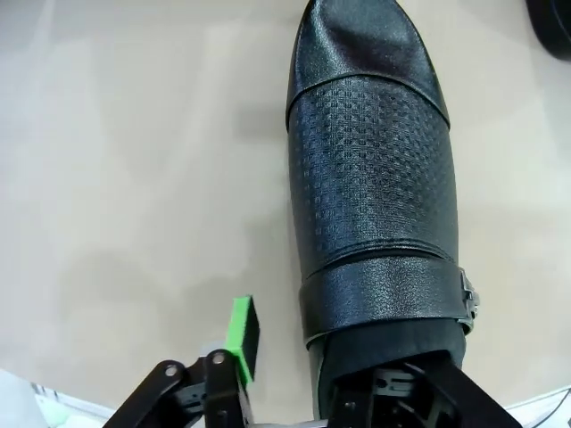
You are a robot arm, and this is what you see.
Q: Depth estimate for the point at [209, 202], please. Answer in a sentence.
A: I'd say 7.2 inches.
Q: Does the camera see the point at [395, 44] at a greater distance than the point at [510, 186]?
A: no
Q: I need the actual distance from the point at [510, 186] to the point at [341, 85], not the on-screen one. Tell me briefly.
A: Roughly 5.6 inches.
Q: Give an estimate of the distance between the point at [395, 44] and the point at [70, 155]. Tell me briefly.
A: About 7.9 inches.
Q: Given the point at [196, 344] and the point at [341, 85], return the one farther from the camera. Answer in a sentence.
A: The point at [196, 344] is farther.
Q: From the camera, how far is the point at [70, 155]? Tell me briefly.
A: Roughly 6.9 inches from the viewpoint.
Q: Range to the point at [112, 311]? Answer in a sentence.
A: It's 7.8 inches away.
